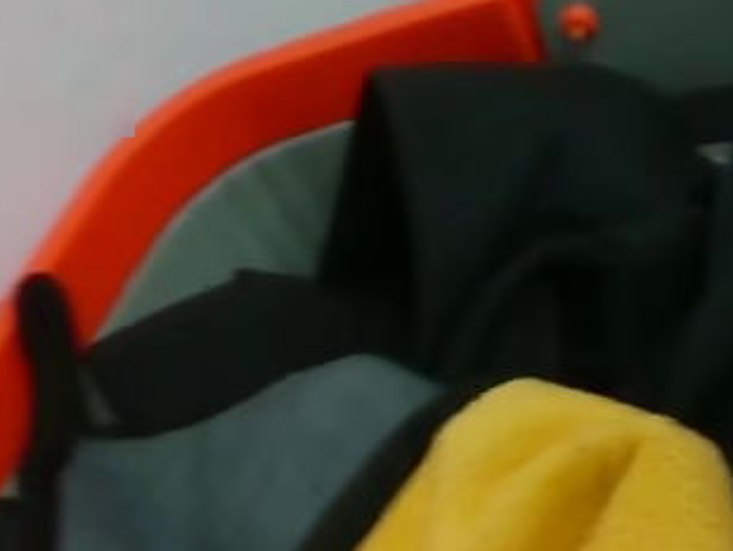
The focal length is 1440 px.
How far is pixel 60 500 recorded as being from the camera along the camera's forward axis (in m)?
0.303

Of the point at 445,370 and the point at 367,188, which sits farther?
the point at 367,188

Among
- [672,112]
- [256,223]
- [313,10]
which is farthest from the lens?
[313,10]

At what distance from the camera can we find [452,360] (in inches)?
10.92

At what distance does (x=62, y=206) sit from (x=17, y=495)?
90 mm

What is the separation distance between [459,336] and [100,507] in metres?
0.084

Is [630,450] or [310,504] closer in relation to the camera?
[630,450]

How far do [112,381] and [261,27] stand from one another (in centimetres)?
15.7

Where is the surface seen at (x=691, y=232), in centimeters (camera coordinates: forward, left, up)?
(29.0, -6.6, 0.9)

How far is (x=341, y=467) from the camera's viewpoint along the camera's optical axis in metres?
0.273

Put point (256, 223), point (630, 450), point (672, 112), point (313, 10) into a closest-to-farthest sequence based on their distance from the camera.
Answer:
point (630, 450), point (672, 112), point (256, 223), point (313, 10)

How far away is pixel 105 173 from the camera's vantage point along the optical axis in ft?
1.191

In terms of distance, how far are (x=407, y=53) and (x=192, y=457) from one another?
4.40 inches

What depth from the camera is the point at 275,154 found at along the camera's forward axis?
1.248 ft

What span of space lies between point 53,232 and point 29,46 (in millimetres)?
54

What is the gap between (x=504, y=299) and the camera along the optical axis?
0.280 meters

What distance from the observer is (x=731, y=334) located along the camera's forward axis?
25.3cm

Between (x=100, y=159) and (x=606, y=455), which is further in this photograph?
(x=100, y=159)

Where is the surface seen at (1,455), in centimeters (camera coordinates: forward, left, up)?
(32.9, 8.2, -4.0)

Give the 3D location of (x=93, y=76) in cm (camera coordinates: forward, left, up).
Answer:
(39.6, 7.4, 5.4)

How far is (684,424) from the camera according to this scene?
0.251 m

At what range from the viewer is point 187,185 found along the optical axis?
1.237ft

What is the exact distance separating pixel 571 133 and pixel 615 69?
4.0 cm
